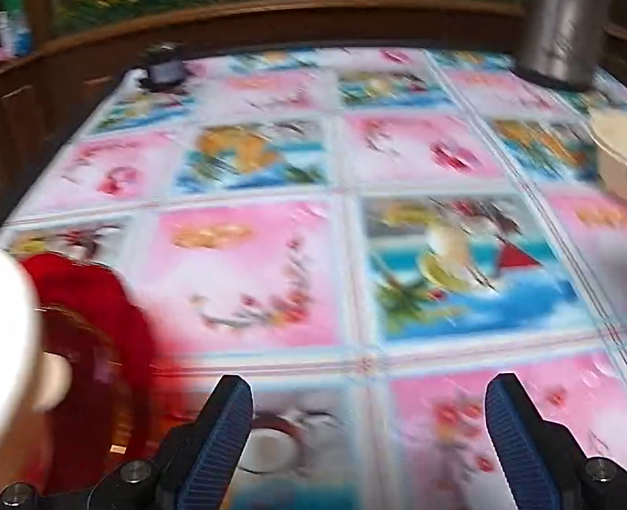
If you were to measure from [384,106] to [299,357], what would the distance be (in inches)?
12.71

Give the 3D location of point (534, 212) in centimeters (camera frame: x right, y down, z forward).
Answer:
(16.1, -3.2, 29.6)

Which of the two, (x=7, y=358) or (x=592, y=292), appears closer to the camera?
(x=7, y=358)

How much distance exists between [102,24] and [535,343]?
1.45 meters

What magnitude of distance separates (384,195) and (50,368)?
9.82 inches

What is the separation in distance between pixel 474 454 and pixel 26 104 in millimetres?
1556

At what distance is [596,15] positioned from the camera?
0.43 meters

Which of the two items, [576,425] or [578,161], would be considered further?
[578,161]

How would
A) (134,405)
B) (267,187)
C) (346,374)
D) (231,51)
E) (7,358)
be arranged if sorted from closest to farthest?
(7,358) < (134,405) < (346,374) < (267,187) < (231,51)

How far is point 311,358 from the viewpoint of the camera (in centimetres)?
21.6

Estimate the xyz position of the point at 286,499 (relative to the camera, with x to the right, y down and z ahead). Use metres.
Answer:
(-0.013, 0.099, 0.161)

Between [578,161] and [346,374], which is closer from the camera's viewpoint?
[346,374]

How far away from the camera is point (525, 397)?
0.314 ft

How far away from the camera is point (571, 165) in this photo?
351 millimetres

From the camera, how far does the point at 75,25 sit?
1144 millimetres

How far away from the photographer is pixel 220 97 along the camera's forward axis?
49.4 centimetres

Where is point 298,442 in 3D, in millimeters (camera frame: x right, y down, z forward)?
(-8, 81, 181)

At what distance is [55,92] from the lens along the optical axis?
48.21 inches

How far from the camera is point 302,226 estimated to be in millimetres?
295

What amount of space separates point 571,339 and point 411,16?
122.6 centimetres

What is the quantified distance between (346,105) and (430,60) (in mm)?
213

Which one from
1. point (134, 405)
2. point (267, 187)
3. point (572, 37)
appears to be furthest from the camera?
point (572, 37)

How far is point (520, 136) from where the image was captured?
394mm
